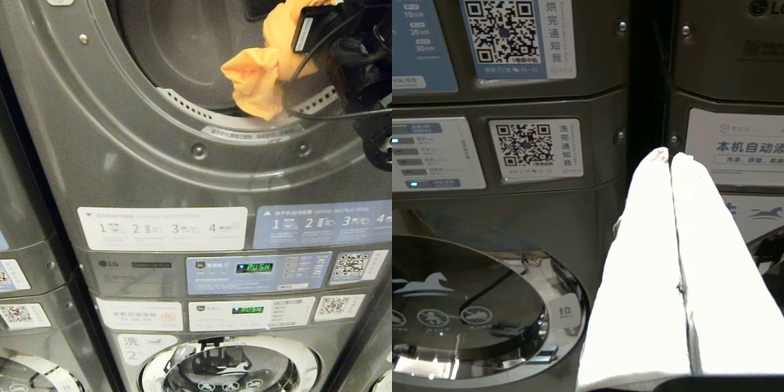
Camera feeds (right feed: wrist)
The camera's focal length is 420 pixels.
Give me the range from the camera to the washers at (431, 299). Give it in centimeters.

73.3

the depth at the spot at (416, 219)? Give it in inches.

23.3

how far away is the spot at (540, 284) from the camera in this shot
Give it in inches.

27.2

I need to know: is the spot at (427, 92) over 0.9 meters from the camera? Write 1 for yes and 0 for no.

0

